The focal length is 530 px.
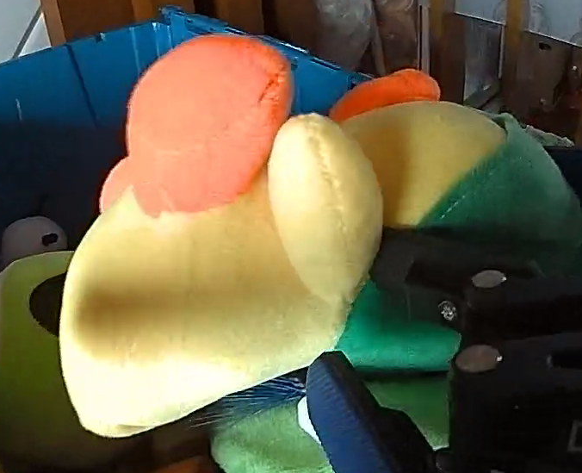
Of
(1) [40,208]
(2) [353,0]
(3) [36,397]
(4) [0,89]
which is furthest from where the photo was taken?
(2) [353,0]

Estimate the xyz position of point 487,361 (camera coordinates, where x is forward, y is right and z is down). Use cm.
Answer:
(8.1, 3.3, 2.0)

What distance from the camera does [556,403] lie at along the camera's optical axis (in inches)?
2.73

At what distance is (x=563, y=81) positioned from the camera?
101.13 inches

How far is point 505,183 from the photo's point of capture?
0.468 feet

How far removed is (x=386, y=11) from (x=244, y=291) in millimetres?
1038

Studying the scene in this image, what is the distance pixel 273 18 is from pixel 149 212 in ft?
2.749

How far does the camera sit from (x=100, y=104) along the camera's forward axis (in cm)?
51.4

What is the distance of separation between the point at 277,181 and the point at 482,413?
0.223ft

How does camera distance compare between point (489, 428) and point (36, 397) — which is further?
point (36, 397)

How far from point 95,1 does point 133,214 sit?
2.096 feet

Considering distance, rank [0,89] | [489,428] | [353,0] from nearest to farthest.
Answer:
[489,428] < [0,89] < [353,0]

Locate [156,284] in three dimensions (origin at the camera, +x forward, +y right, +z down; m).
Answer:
(0.125, -0.032, 0.012)

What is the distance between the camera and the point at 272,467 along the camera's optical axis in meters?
0.149

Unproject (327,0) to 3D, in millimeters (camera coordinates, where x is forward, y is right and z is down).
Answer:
(926, 89, -433)

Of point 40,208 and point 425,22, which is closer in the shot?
point 40,208

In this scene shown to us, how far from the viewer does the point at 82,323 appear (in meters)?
0.129

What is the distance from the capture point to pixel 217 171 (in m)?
0.118

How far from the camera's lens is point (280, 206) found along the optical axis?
4.75 inches

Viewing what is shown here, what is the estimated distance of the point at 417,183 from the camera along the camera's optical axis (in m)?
0.140

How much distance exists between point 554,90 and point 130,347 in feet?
9.988

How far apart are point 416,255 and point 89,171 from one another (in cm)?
48.3

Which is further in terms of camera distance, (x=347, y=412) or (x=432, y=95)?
(x=432, y=95)
